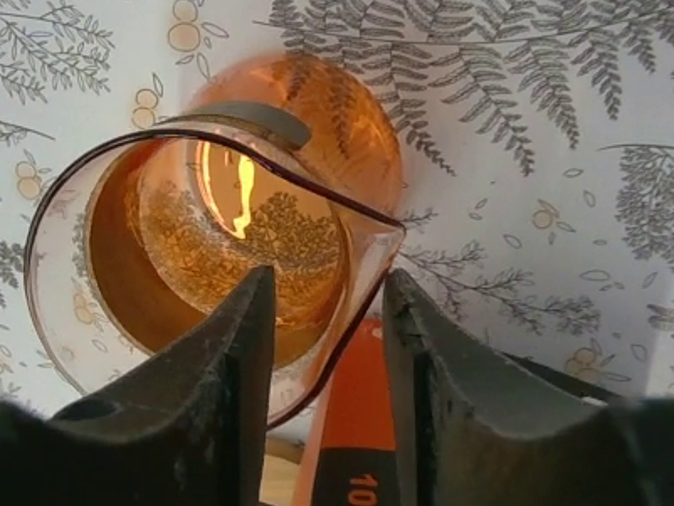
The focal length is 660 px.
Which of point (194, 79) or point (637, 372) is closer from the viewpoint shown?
point (194, 79)

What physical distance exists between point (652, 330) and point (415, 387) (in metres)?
0.22

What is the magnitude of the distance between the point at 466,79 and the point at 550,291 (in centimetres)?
9.2

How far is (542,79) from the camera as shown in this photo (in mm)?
241

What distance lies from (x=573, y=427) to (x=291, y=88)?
21.6 centimetres

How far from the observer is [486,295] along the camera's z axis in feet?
0.89

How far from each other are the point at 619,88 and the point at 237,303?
0.18 m

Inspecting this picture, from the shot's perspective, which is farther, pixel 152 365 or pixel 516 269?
pixel 516 269

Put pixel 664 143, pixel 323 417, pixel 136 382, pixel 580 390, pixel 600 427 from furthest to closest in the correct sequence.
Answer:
pixel 580 390 > pixel 664 143 > pixel 323 417 > pixel 136 382 > pixel 600 427

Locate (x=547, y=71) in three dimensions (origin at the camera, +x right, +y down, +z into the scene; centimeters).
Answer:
(7.8, -6.7, 23.9)

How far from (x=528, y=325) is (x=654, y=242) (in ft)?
0.19

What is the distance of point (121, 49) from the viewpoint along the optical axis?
9.96 inches

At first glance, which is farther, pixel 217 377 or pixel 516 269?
pixel 516 269

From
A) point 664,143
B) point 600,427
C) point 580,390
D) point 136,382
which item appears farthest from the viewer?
point 580,390

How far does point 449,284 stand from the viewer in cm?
27.1

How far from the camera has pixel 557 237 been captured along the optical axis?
0.853 feet

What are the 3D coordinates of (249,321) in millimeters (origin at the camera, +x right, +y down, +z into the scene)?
(-15, 11, 112)

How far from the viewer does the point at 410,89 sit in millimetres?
247

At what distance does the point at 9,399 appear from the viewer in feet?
1.03

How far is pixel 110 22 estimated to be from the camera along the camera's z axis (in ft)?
0.82

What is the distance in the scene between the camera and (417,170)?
257mm

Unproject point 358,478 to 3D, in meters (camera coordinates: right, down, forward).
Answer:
(0.006, 0.061, 0.182)

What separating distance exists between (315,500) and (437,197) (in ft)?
0.42
